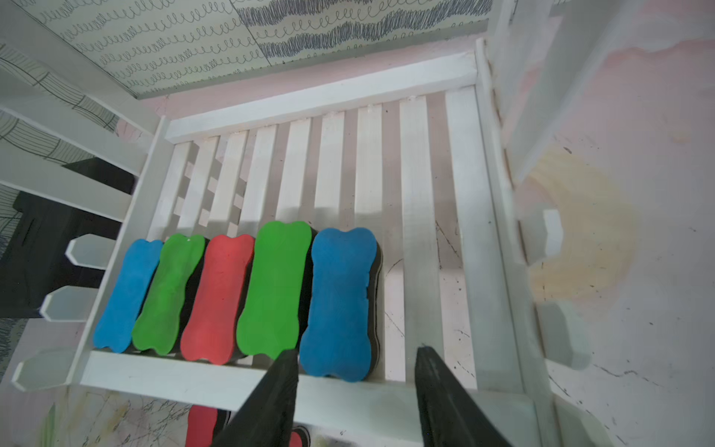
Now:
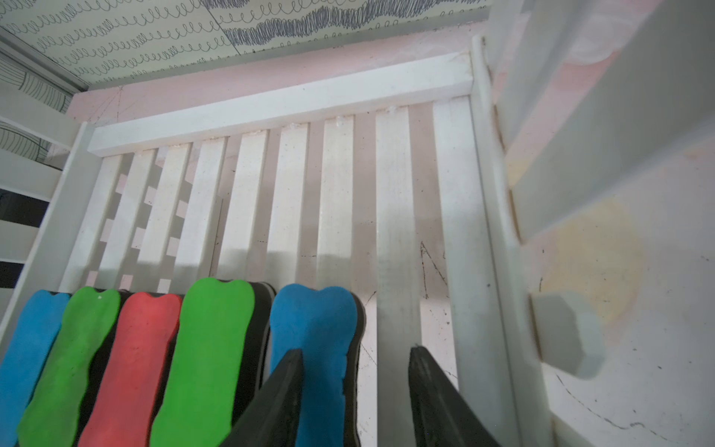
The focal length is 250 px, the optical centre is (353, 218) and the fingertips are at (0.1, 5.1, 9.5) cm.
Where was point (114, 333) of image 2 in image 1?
[202, 264]
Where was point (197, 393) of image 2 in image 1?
[271, 299]
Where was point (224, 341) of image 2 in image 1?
[289, 263]
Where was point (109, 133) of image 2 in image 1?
[182, 124]
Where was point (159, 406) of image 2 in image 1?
[241, 309]
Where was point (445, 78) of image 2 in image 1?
[455, 71]
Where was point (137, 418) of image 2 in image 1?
[226, 318]
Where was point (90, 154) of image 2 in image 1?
[166, 141]
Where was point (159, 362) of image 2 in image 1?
[239, 280]
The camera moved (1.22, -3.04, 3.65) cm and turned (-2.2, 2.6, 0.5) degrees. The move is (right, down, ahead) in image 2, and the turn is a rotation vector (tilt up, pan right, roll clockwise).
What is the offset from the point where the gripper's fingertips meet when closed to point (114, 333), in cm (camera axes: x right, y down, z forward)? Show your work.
Match in image 1: (202, 264)
Lens distortion: small
Without the rotation = (202, 264) rotated by (2.2, -2.6, -0.5) degrees = (188, 257)
Disparity in y = 257 - 333 = -76 px
Pixels from centre = 257 - 218 = 39 px
Depth = (focal length · move down - pixels from centre · move ahead) / disparity = (250 · (-3.04) - 39 · 3.65) / (-76) = (-760 - 142.35) / (-76) = -902.35 / (-76) = 11.9 cm
Right of the camera ≈ -11.4 cm
Down from the camera ≈ 5.1 cm
Offset = (right, down, depth) - fingertips = (-11.4, 5.1, 11.9) - (0.1, 5.1, 9.5) = (-11.5, 0.0, 2.4) cm
Between the fingers? no
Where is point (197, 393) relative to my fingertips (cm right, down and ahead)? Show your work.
Match in image 1: (271, 299)
Lens distortion: small
Without the rotation = (271, 299) rotated by (2.2, -2.6, -0.5) degrees = (260, 290)
Disparity in y = 290 - 393 = -103 px
Pixels from centre = 290 - 218 = 72 px
Depth = (focal length · move down - pixels from centre · move ahead) / disparity = (250 · (-3.04) - 72 · 3.65) / (-103) = (-760 - 262.8) / (-103) = -1022.8 / (-103) = 9.9 cm
Right of the camera ≈ -6.2 cm
Down from the camera ≈ 6.5 cm
Offset = (right, down, depth) - fingertips = (-6.2, 6.5, 9.9) - (0.1, 5.1, 9.5) = (-6.3, 1.4, 0.4) cm
Between the fingers? no
